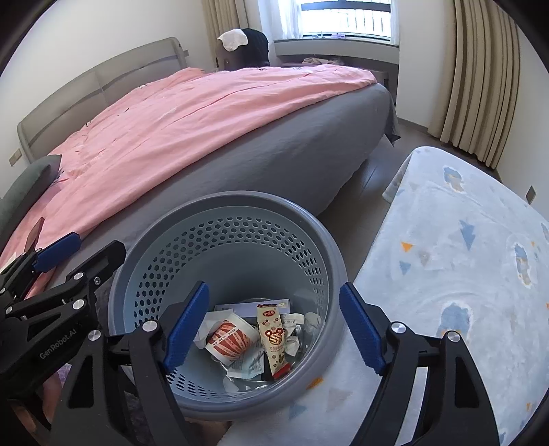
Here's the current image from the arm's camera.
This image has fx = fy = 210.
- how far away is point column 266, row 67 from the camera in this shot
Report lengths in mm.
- around 974 mm
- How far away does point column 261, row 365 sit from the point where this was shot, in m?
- around 0.321 m
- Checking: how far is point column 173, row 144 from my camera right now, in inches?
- around 12.2 in
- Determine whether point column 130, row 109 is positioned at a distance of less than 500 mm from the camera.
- no
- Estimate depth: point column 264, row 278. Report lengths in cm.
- around 37.0 cm
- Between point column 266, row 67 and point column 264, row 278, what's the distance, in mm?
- around 1207 mm
